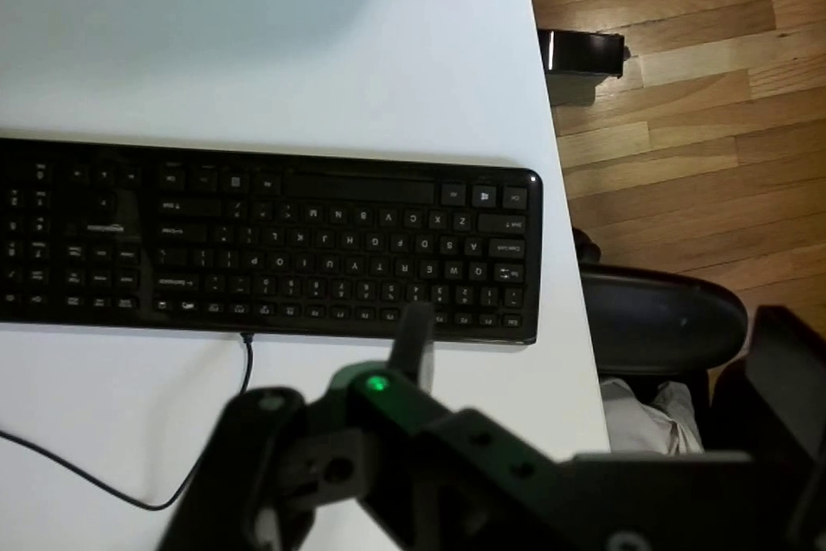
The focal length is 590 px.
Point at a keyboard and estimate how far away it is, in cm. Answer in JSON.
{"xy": [120, 236], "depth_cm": 44.9}
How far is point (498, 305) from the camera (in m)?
0.460
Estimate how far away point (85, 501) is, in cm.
48.2
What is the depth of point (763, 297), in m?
1.249
